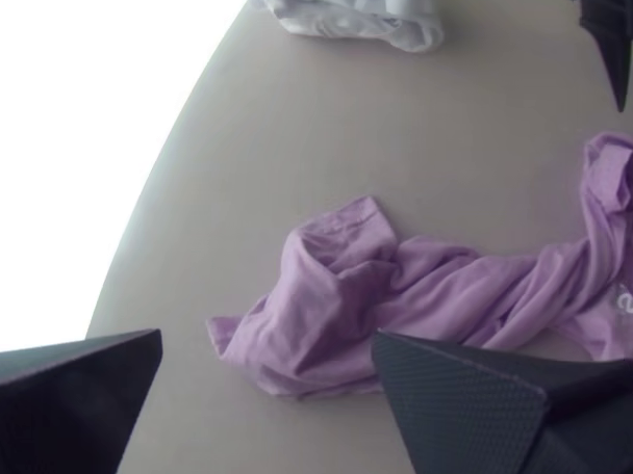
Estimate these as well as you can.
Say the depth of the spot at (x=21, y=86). About 13.0 inches.
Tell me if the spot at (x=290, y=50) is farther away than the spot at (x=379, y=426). Yes.
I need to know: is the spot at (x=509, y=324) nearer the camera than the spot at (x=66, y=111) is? Yes.
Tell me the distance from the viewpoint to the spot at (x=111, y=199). About 15.8 inches.
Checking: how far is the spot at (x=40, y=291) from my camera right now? About 15.3 inches.
